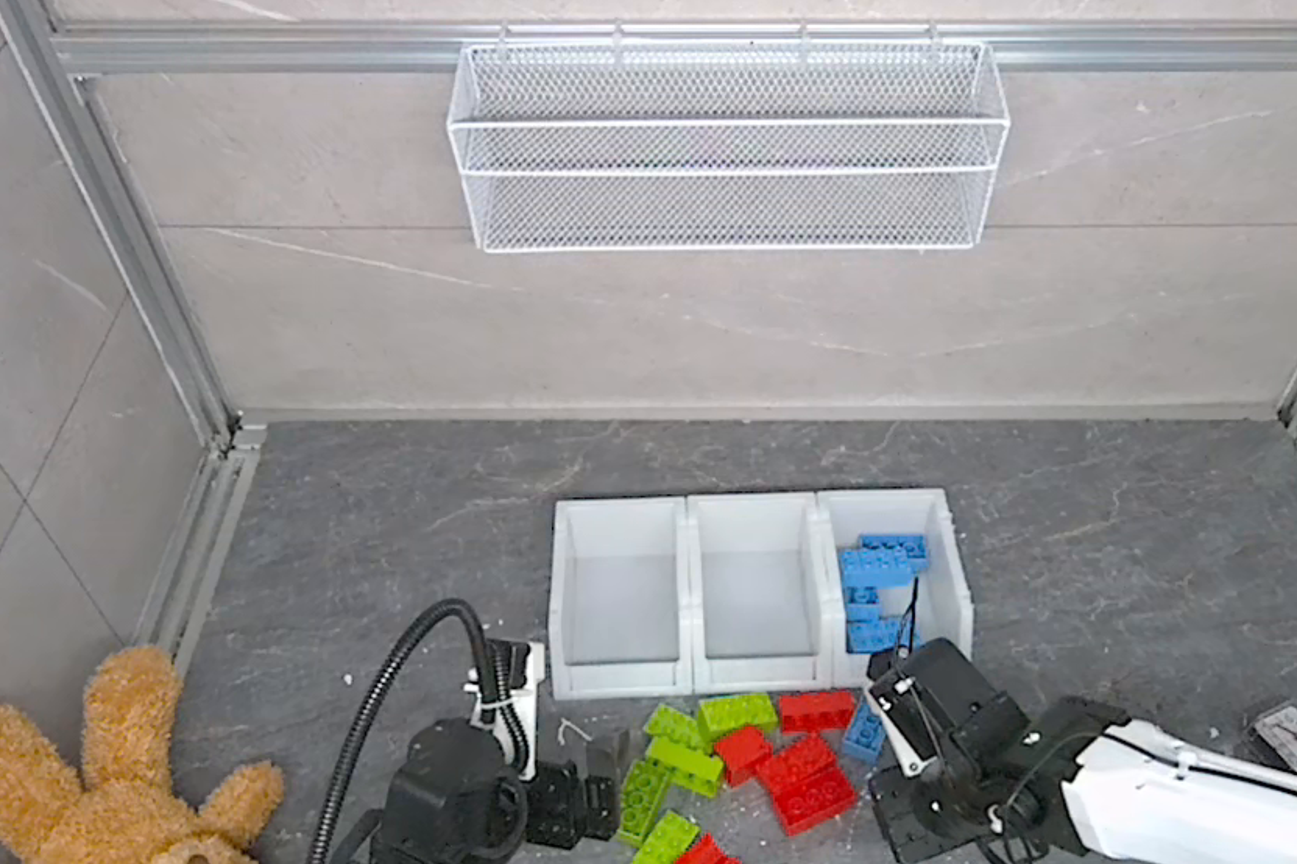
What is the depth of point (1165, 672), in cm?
103.4
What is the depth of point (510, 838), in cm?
73.1
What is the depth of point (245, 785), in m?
0.904
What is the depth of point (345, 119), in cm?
99.5
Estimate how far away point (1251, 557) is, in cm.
111.8
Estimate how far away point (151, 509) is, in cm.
117.4
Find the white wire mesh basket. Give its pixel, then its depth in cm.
(722, 178), 100.7 cm
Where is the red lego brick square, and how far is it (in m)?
(742, 752), 0.952 m
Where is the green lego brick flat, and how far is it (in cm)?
(664, 724), 98.9 cm
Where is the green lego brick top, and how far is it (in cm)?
(717, 716), 96.5 cm
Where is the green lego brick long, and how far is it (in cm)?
(697, 768), 94.3 cm
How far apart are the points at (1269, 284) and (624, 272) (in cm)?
65.4
